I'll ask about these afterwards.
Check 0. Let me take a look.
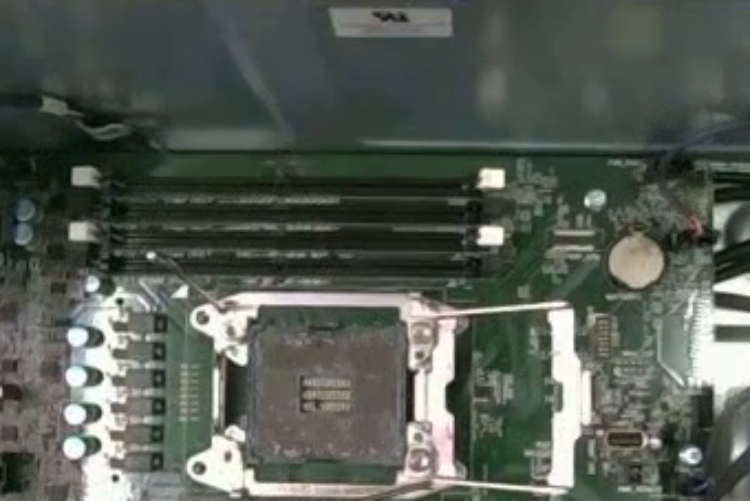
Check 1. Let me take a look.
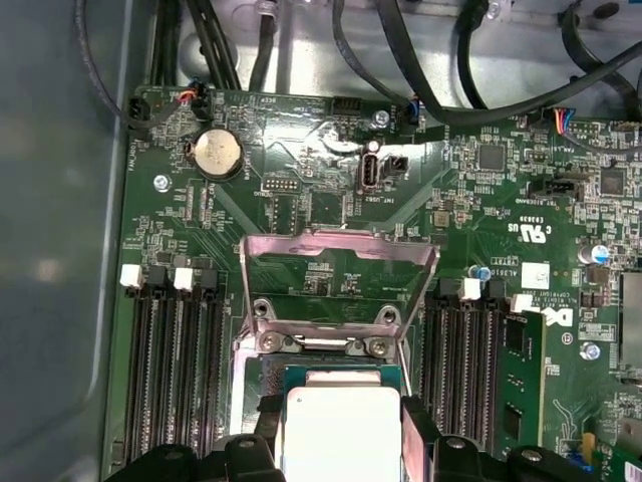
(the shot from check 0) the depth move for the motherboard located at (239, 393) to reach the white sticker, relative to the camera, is closer
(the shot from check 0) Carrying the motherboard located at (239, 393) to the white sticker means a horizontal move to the right in the frame.
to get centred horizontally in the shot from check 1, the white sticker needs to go left.
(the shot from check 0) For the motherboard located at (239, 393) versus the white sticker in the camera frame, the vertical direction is down.
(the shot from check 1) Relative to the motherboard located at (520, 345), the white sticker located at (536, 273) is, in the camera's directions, 1.9 cm right, 2.7 cm up and 2.3 cm forward.
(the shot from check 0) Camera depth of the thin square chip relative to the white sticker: farther.
